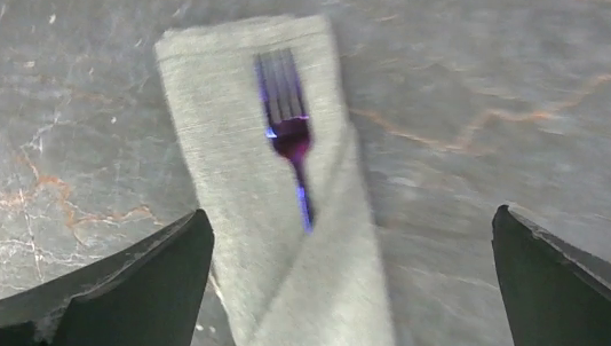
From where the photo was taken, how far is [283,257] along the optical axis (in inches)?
11.36

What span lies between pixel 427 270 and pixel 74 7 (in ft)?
0.828

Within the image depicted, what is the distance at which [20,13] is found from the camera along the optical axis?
276 millimetres

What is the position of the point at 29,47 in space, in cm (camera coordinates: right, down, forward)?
(-14.5, -6.6, 27.6)

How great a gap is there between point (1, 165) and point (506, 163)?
0.962 feet

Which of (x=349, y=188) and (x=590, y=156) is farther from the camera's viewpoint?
(x=590, y=156)

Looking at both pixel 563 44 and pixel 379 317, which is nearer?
pixel 379 317

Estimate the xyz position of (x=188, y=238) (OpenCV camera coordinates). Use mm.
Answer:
(-30, 17, 131)

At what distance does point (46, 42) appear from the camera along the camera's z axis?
277 millimetres

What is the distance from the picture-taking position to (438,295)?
0.993 feet

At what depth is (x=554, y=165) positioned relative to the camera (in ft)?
1.067

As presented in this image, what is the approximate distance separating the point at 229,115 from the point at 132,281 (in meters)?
0.197

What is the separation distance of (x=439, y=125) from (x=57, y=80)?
22.2 centimetres

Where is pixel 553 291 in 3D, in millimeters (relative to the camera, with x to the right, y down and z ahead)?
(52, 25, 100)

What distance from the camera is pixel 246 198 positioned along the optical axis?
0.945ft

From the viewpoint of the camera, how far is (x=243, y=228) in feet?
0.939

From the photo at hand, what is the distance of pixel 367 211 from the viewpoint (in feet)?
0.983

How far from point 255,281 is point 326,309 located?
4.4cm

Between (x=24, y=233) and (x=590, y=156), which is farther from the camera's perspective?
(x=590, y=156)

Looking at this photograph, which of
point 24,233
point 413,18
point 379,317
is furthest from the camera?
point 413,18

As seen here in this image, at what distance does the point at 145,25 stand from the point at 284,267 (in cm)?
15.7

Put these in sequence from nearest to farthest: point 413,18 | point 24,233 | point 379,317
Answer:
point 24,233 < point 379,317 < point 413,18

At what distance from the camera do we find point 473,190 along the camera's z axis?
12.31 inches
